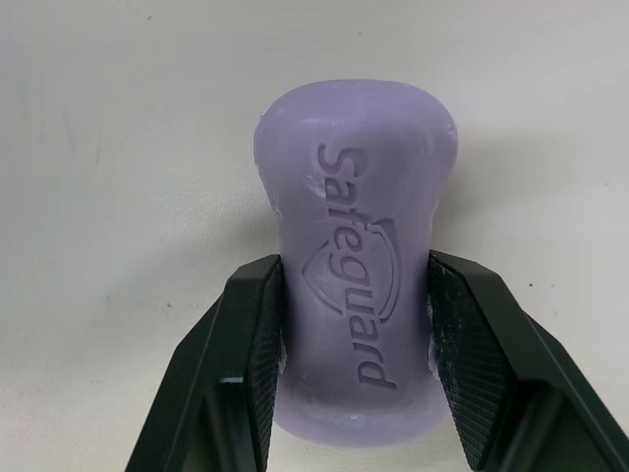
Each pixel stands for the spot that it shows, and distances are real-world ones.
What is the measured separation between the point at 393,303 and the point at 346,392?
22mm

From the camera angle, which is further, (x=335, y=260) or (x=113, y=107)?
(x=113, y=107)

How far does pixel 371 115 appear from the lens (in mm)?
76

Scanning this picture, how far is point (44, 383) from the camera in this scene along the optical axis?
11.8 centimetres

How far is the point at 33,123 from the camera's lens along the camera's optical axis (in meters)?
0.118

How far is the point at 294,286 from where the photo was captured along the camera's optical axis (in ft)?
0.275

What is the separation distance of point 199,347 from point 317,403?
0.108 feet

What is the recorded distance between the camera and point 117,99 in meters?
0.117

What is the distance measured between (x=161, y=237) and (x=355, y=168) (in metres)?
0.068

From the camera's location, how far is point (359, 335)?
82 mm

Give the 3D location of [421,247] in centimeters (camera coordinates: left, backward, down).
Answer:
(-2.3, -8.4, 0.2)

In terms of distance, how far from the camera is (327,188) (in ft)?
0.259

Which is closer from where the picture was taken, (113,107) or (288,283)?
(288,283)

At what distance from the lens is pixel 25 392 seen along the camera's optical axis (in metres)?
0.118

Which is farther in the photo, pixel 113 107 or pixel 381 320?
pixel 113 107

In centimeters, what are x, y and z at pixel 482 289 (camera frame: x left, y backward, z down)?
(-3.0, -7.0, 1.0)

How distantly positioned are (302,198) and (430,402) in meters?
0.053

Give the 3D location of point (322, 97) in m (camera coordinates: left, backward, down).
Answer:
(-0.001, -0.080, -0.029)

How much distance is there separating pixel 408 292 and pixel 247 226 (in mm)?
51

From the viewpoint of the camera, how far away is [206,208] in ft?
0.371
